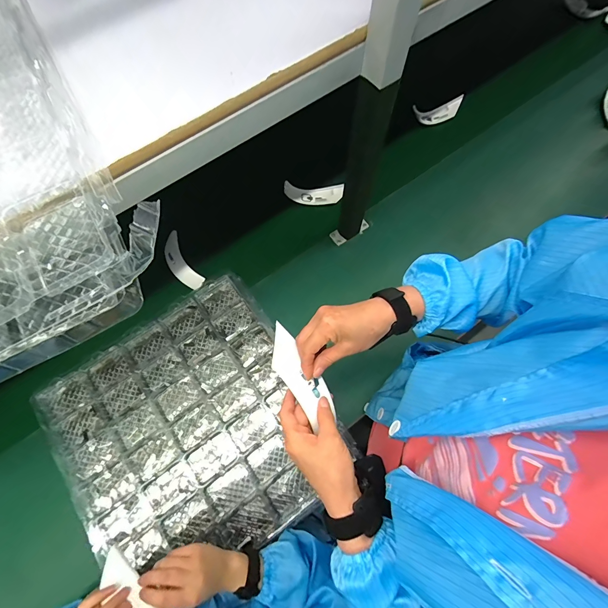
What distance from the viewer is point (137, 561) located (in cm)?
57.9

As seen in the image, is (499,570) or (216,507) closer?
(499,570)

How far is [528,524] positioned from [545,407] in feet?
0.24

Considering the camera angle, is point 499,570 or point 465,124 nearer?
point 499,570

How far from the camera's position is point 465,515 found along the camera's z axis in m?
0.22

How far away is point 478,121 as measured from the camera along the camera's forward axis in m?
1.14

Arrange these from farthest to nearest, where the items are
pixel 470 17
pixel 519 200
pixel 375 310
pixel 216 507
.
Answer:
pixel 519 200 > pixel 470 17 > pixel 216 507 > pixel 375 310

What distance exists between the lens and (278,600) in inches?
19.18

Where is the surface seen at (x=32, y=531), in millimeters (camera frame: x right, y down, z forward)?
(-561, 470, 646)

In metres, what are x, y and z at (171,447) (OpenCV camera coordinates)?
(-0.273, 0.295, 0.644)

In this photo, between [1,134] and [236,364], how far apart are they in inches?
19.86

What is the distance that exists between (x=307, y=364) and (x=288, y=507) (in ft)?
1.29

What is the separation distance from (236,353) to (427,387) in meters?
0.46

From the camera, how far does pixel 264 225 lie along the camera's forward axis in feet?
2.70

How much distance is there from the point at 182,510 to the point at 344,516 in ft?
1.43

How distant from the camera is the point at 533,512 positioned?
20.0cm

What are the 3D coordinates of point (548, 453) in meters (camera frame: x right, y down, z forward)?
(0.168, 0.102, 0.214)

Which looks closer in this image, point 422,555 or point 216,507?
point 422,555

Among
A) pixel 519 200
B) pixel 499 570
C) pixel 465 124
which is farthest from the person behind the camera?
pixel 465 124

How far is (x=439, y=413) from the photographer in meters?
0.29

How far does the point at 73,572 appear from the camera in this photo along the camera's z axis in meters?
0.64

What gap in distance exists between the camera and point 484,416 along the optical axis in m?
0.25

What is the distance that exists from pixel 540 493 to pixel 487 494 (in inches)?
1.46
